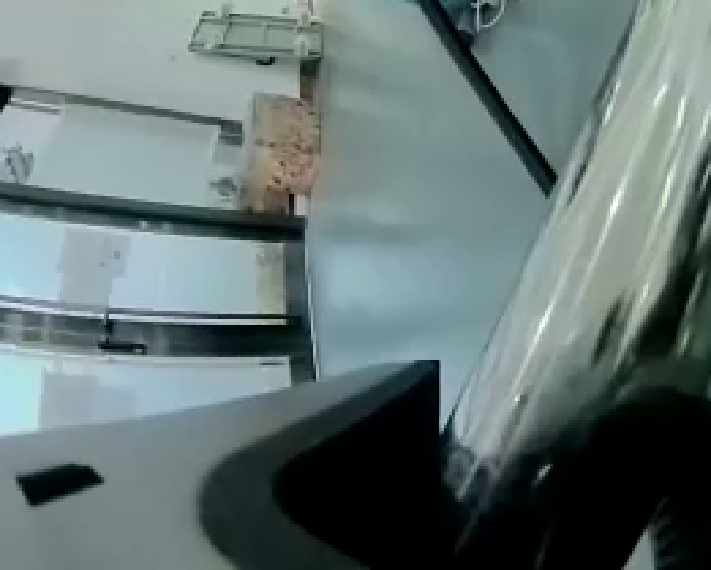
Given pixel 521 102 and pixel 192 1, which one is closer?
pixel 521 102

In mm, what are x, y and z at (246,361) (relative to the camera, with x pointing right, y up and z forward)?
(-634, -444, 2614)

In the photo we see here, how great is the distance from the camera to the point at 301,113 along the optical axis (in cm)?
300.2

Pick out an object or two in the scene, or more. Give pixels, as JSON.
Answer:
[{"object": "wand", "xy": [668, 118]}]

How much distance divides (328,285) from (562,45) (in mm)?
1908

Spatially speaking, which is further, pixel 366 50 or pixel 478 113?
pixel 366 50

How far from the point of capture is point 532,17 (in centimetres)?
68.2

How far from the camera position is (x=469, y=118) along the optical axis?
0.953 meters

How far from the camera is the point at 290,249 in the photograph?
9.803ft

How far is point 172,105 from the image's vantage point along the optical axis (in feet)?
10.609

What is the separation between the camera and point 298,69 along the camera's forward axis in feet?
11.592

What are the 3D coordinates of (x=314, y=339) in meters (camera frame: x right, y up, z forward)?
(-0.247, -0.327, 2.693)

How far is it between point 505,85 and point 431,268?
55.7cm

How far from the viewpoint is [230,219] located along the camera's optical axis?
296.6cm

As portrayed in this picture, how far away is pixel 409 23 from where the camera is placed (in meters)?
1.407

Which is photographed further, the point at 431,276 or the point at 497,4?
the point at 431,276

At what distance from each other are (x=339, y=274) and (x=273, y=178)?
117.2cm

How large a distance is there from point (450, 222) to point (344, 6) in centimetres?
251.5
